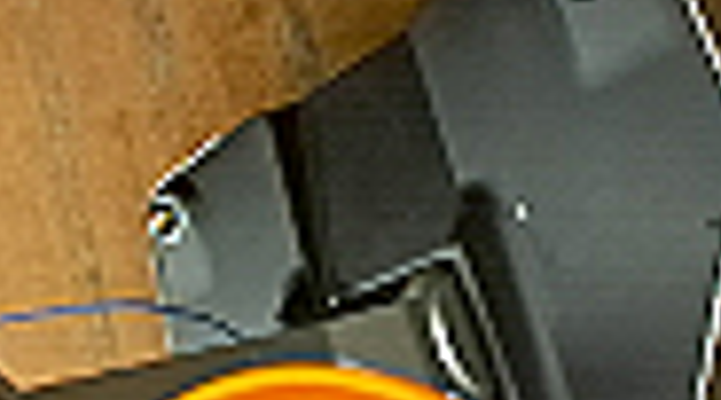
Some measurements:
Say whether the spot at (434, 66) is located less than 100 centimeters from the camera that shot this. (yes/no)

Yes.

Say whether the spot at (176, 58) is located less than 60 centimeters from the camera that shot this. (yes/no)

No.

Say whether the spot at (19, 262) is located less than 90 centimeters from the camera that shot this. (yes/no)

No.

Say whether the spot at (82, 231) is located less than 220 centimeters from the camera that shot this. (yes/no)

Yes.

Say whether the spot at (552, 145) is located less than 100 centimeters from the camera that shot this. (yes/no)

Yes.

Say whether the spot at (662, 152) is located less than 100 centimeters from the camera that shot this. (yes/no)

Yes.

